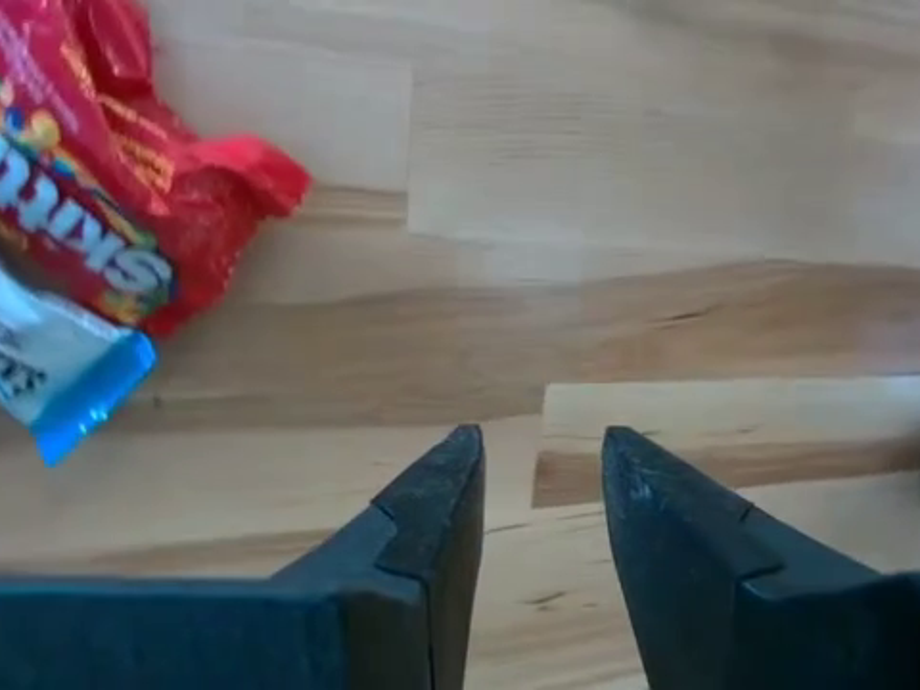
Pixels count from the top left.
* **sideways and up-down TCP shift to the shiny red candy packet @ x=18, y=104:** Left 4.0 in, up 2.3 in
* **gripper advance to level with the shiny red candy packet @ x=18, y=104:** 1.2 in
